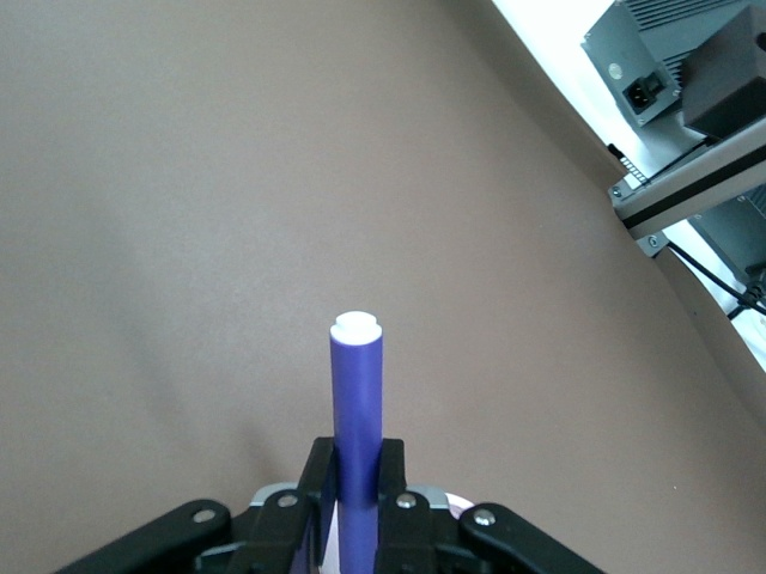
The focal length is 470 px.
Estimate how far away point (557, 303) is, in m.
0.385
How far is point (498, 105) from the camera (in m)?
0.423
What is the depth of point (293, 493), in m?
0.120
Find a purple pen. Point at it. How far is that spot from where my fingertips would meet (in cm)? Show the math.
Where the fingertips would meet: at (357, 467), depth ≈ 16.4 cm
Purple pen: at (354, 334), depth ≈ 13.6 cm
Forward = object depth − fingertip depth = 13.6 − 16.4 = -2.8 cm
Right of the fingertips ≈ 0.1 cm
Down from the fingertips ≈ -5.0 cm
Total distance = √(forward² + right² + down²) = √((-2.8)² + 0.1² + (-5.0)²) = 5.7 cm
